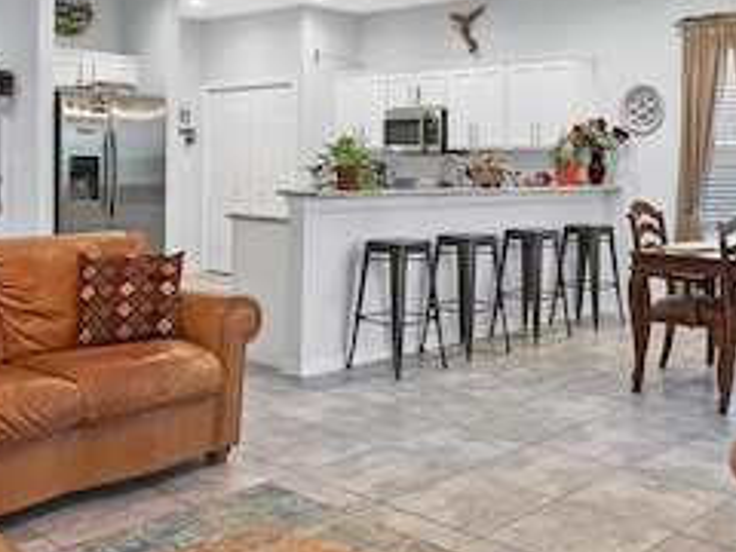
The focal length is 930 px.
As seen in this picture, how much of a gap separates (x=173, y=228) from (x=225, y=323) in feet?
17.9

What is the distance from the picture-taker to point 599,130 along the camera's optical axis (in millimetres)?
7496

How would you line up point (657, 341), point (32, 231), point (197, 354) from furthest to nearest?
point (32, 231) > point (657, 341) > point (197, 354)

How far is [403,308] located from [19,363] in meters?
2.47

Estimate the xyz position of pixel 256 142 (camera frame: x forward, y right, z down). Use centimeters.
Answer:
(975, -113, -140)

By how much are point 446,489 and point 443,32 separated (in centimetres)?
640

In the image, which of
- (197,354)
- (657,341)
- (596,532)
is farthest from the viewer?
(657,341)

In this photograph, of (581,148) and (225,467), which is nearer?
(225,467)

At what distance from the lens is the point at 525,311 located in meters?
6.78

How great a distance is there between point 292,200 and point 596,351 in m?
2.27

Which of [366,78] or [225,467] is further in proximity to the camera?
[366,78]

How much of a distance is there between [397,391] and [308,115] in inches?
193

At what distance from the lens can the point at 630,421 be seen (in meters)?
4.37

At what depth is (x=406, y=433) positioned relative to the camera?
4.28 m

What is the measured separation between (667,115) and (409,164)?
112 inches

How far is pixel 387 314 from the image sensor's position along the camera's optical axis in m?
5.95

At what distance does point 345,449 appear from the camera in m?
4.08

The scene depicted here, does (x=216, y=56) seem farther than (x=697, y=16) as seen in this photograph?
Yes

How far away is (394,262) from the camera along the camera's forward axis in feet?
17.7

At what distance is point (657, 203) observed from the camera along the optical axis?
24.4 ft

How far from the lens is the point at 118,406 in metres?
3.47

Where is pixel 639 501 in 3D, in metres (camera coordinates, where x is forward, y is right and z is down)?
(3.35, 0.99, 0.81)

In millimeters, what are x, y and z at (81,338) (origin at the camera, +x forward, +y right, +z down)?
(3863, -1118, 238)
